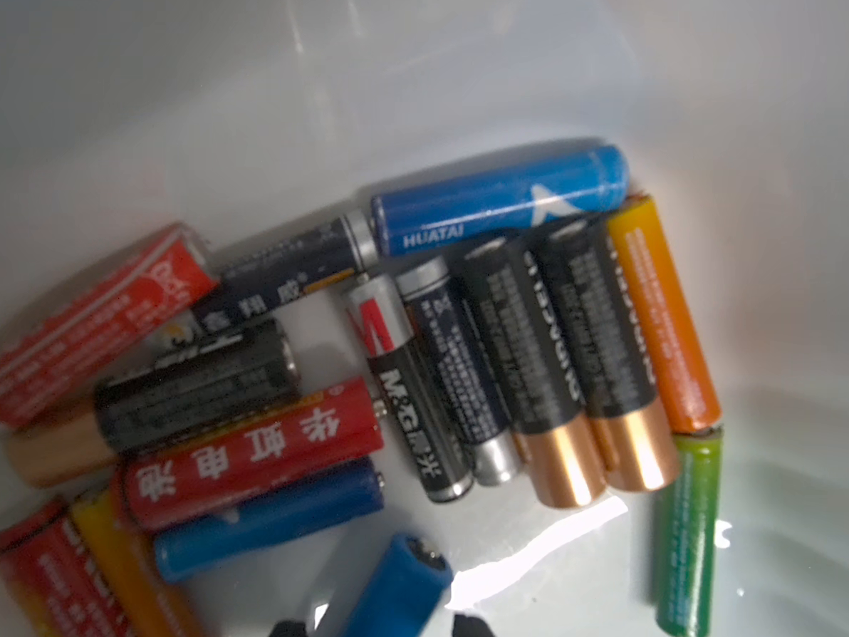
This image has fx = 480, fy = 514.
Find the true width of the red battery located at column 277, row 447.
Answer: 1.3 cm
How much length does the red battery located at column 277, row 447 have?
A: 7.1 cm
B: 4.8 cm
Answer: B
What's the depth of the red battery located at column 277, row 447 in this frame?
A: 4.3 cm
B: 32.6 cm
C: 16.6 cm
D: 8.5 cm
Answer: D
